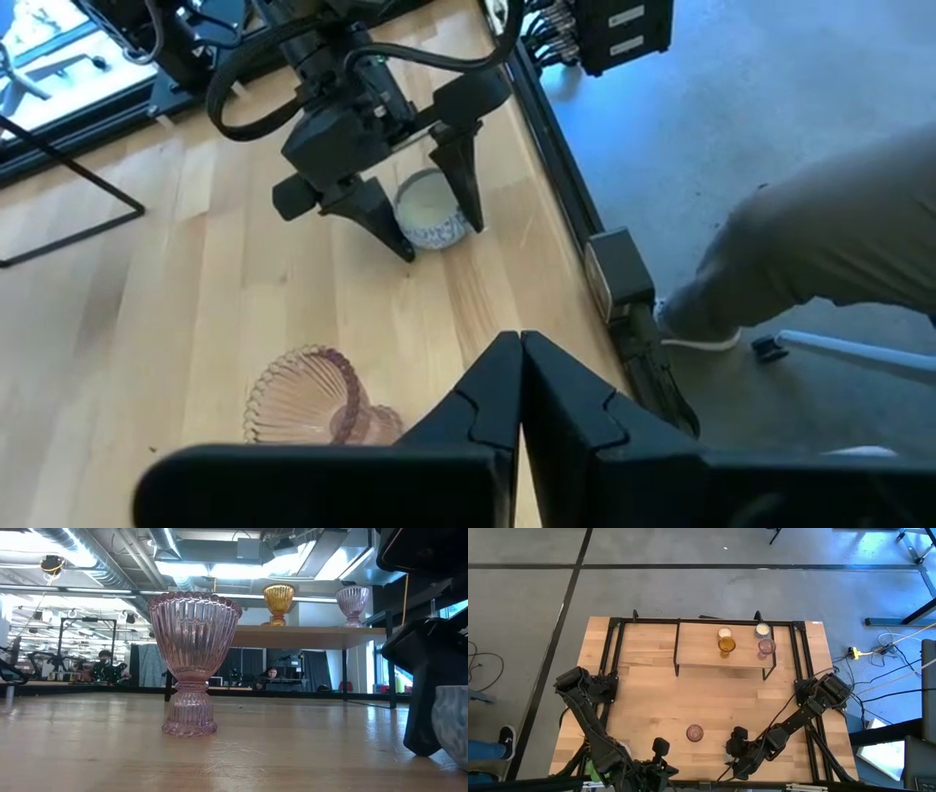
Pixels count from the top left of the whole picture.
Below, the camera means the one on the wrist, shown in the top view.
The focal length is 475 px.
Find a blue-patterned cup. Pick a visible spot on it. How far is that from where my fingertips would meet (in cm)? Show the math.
Where the fingertips would meet: at (516, 351), depth ≈ 11.0 cm
Blue-patterned cup: at (432, 214), depth ≈ 36.7 cm
Forward = object depth − fingertip depth = 36.7 − 11.0 = 25.7 cm
Right of the fingertips ≈ -4.1 cm
Down from the fingertips ≈ -6.1 cm
Straight-line distance = √(forward² + right² + down²) = √(25.7² + (-4.1)² + (-6.1)²) = 26.7 cm
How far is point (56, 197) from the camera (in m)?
0.594
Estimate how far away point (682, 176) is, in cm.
127.9
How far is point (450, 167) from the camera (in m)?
0.335
